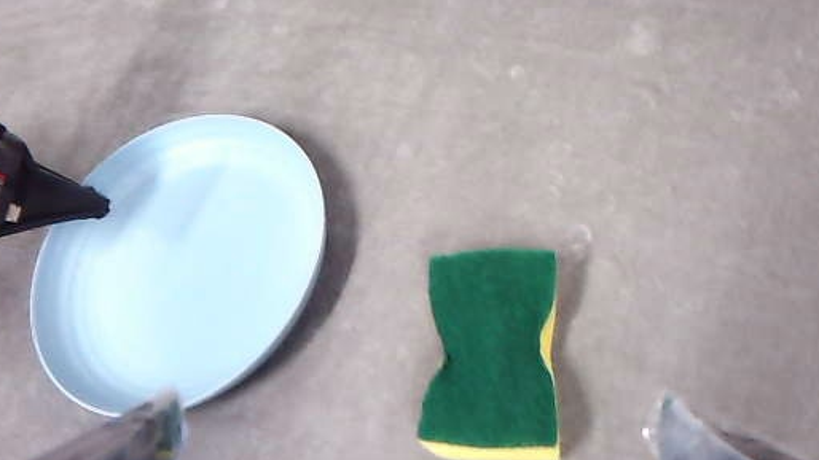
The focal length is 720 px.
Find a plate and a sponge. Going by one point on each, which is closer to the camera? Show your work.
Plate: at (174, 292), depth ≈ 45.1 cm
Sponge: at (489, 403), depth ≈ 33.6 cm
Compare the depths: 33.6 < 45.1
Closer: sponge
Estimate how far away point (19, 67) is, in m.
0.596
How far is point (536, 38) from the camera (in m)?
0.453
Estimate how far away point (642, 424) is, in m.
0.344
